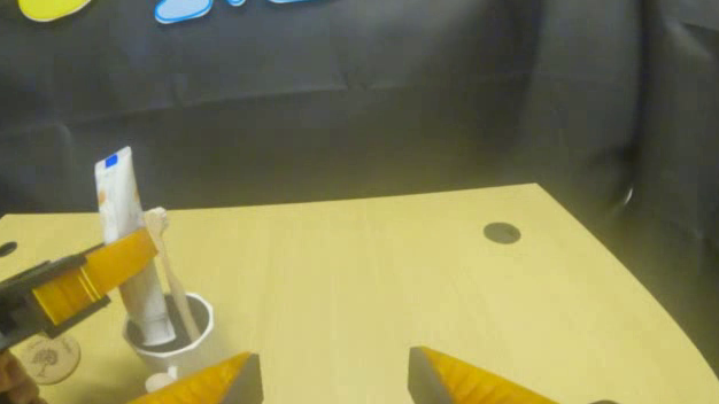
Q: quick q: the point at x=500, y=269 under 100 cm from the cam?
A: Yes
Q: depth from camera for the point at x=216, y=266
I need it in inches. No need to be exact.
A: Somewhere near 19 in.
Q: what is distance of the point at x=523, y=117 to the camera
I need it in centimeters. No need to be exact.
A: Somewhere near 63 cm.
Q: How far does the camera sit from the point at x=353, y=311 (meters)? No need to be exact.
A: Estimated at 0.40 m.
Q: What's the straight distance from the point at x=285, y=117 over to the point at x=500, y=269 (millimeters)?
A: roughly 453 mm
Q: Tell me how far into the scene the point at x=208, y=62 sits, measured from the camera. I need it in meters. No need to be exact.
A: The camera is 0.59 m from the point at x=208, y=62.
